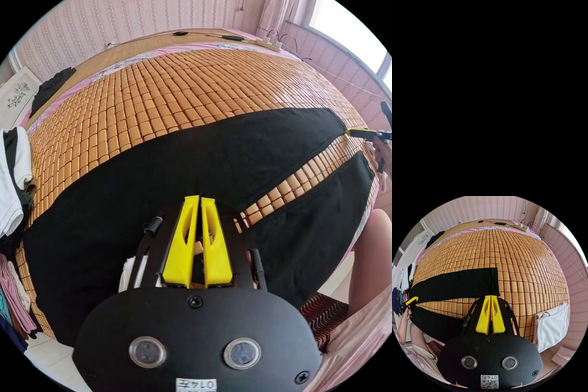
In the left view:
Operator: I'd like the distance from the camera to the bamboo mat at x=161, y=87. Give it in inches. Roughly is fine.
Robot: I'd say 11 in.
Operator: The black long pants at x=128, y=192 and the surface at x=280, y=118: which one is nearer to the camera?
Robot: Looks like the black long pants at x=128, y=192.
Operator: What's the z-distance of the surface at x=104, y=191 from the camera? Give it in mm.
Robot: I'd say 193 mm.
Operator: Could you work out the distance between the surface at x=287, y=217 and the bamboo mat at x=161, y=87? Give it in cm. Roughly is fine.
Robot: Straight line: 42 cm.
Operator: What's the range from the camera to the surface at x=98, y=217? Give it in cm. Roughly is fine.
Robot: The surface at x=98, y=217 sits about 18 cm away.
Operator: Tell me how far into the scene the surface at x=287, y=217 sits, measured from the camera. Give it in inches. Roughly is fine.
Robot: About 7 in.
